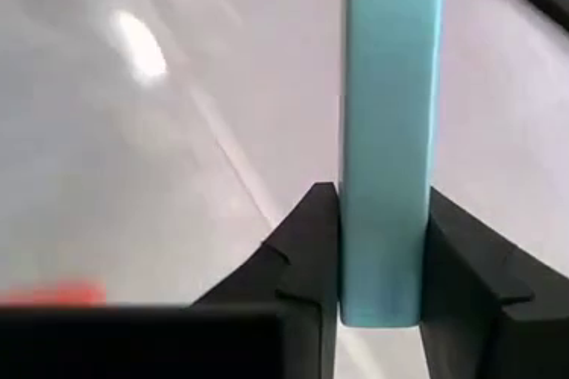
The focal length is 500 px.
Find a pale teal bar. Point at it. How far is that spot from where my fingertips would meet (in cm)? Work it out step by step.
Where the fingertips would meet: at (370, 207), depth ≈ 10.9 cm
Pale teal bar: at (389, 141), depth ≈ 8.1 cm
Forward = object depth − fingertip depth = 8.1 − 10.9 = -2.8 cm
Right of the fingertips ≈ 0.0 cm
Down from the fingertips ≈ -1.5 cm
Total distance = √(forward² + right² + down²) = √((-2.8)² + 0.0² + (-1.5)²) = 3.2 cm
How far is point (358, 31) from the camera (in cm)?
7.9
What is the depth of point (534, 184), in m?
0.326
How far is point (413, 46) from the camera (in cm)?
7.9
